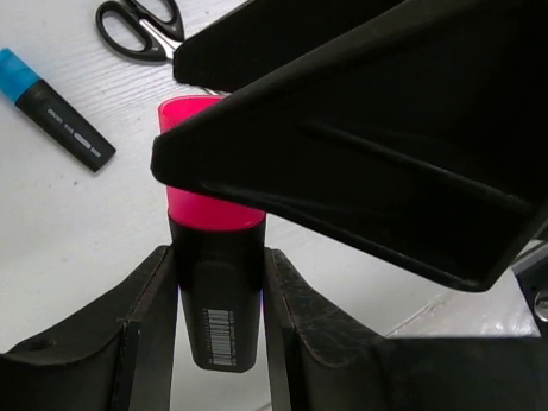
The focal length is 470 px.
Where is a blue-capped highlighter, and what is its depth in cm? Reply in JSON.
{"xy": [6, 71], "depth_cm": 31.8}
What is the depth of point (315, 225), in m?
0.108
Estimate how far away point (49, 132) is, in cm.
32.9
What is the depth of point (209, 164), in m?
0.105
